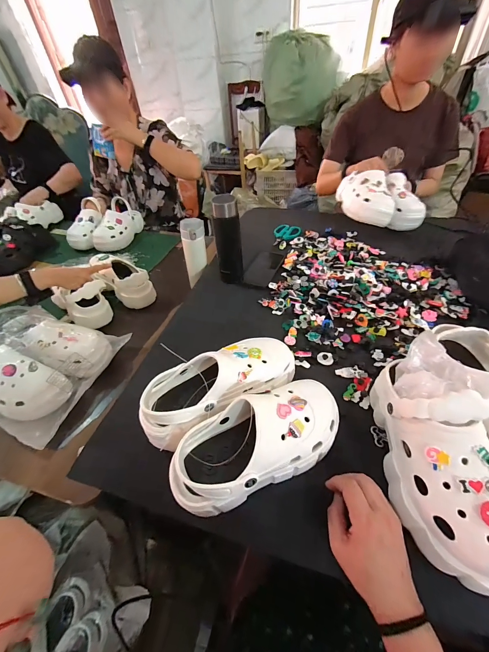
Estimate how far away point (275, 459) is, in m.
0.328
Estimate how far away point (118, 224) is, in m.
1.073
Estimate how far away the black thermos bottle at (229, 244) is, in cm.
66.0
